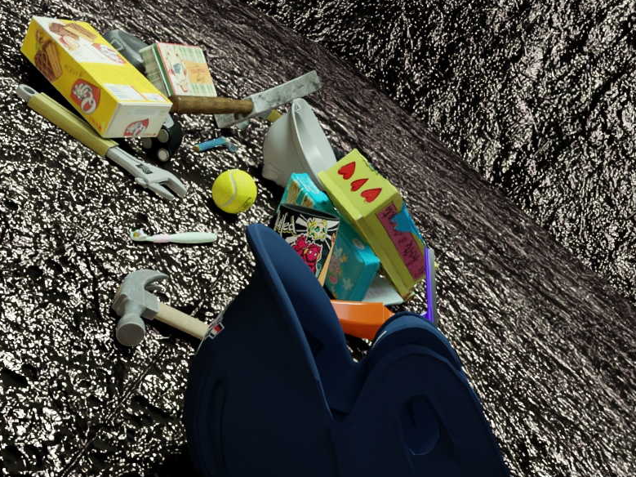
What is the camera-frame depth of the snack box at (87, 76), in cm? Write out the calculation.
Edge pixels: (31, 18), (155, 136)
Actual size across the view ~ 25.3 cm
Apparent size = sqrt((155 - 31)**2 + (136 - 18)**2) = 171 px
Focal length ~ 750 px
Depth = focal length * actual size / apparent size = 750 * 25.3 / 171 = 111.0 cm
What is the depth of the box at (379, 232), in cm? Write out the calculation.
Edge pixels: (338, 160), (424, 277)
Actual size across the view ~ 21.8 cm
Apparent size = sqrt((424 - 338)**2 + (277 - 160)**2) = 145 px
Depth = focal length * actual size / apparent size = 750 * 21.8 / 145 = 112.8 cm
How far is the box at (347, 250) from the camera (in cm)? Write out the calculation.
Edge pixels: (293, 173), (370, 301)
Actual size across the view ~ 23.0 cm
Apparent size = sqrt((370 - 293)**2 + (301 - 173)**2) = 149 px
Depth = focal length * actual size / apparent size = 750 * 23.0 / 149 = 115.8 cm
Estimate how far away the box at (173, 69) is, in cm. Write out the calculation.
Edge pixels: (139, 50), (216, 96)
Actual size across the view ~ 17.0 cm
Apparent size = sqrt((216 - 139)**2 + (96 - 50)**2) = 90 px
Depth = focal length * actual size / apparent size = 750 * 17.0 / 90 = 141.7 cm
